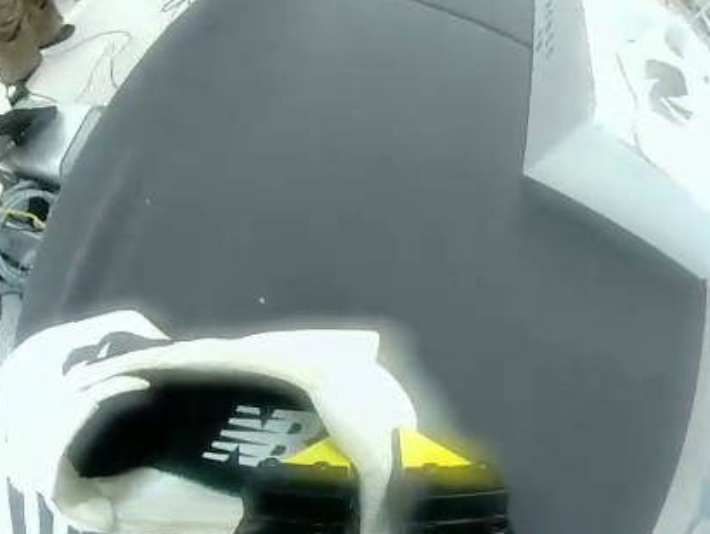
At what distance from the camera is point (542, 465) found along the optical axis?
242 millimetres

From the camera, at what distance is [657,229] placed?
26.5cm

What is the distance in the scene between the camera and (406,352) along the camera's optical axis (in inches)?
9.95

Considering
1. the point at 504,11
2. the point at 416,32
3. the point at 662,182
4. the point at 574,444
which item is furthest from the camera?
the point at 504,11

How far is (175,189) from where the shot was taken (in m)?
0.26

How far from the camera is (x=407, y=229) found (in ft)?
0.89

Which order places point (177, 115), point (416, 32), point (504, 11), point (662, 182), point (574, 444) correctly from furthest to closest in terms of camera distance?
point (504, 11) → point (416, 32) → point (177, 115) → point (574, 444) → point (662, 182)

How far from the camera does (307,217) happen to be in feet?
0.88

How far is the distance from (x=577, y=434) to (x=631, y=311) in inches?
5.12

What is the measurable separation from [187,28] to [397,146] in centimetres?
26.9

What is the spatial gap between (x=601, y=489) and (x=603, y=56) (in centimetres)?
39.0

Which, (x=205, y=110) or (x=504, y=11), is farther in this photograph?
(x=504, y=11)

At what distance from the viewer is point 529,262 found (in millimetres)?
274

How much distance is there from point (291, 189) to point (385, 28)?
20.5 centimetres

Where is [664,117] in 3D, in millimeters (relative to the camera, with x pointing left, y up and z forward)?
(-344, 182, 278)

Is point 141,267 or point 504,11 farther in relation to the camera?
point 504,11

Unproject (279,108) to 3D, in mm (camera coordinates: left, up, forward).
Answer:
(65, 134, 285)

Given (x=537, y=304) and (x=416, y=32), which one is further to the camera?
(x=416, y=32)

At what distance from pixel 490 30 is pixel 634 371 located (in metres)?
0.39

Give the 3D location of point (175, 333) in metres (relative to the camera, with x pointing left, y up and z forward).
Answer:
(0.132, -0.046, 0.242)

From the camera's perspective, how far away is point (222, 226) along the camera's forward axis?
0.855ft

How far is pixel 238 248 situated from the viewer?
25.8cm

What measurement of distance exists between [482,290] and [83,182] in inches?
14.02
